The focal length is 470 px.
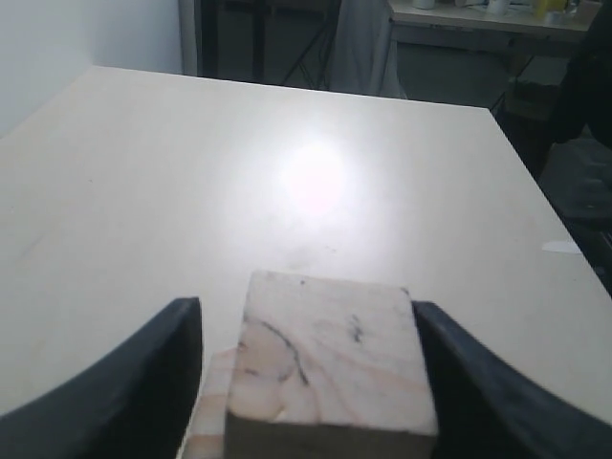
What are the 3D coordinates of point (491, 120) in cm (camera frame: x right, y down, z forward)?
(31.6, -14.8, 79.7)

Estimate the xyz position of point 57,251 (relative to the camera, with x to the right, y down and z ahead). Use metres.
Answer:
(-0.227, 0.041, 0.438)

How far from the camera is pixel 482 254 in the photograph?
50.1 centimetres

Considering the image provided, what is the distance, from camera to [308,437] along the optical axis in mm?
87

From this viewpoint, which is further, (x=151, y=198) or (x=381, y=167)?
(x=381, y=167)

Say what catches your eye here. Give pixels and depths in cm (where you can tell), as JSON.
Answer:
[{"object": "top cube", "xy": [330, 358], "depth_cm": 9.7}, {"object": "smaller wooden cube", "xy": [210, 406]}]

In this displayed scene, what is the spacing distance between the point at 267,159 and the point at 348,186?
115mm

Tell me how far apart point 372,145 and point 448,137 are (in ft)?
0.43

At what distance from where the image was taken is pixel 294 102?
773mm

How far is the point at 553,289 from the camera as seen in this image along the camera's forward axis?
46.7 cm

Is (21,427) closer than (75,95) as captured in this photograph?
Yes

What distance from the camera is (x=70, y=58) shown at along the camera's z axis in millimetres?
736

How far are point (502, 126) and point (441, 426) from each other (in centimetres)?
221.2

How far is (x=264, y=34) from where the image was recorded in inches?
97.56

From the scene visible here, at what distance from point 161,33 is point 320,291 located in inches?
46.32

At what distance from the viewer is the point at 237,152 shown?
62.4 centimetres

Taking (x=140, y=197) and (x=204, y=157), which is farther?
(x=204, y=157)

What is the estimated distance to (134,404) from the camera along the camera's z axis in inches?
2.98
